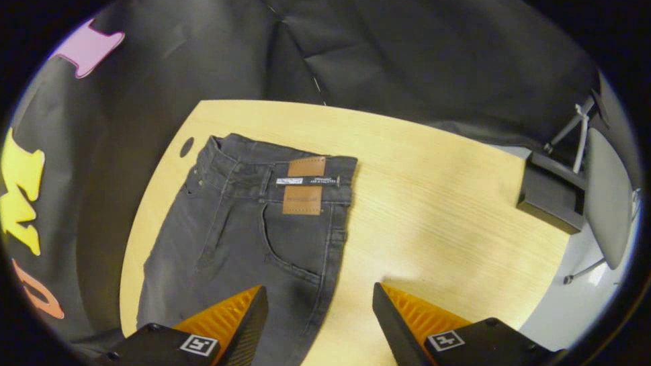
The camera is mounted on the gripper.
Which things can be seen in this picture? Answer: Jeans, a table, a chair, a black box-like object, colourful letter shapes and gripper fingers
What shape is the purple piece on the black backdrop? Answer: Like a capital letter I
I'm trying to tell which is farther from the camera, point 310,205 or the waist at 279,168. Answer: the waist at 279,168
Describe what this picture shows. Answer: A gripper with two orange and black fingers is held over a pair of dark jeans lying on a light wooden table, with black sheeting behind it.
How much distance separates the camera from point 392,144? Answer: approximately 20.9 cm
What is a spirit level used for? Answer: It is used to check whether a surface is perfectly horizontal or vertical.
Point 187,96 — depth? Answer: approximately 47.6 cm
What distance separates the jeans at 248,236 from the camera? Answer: approximately 21.8 cm
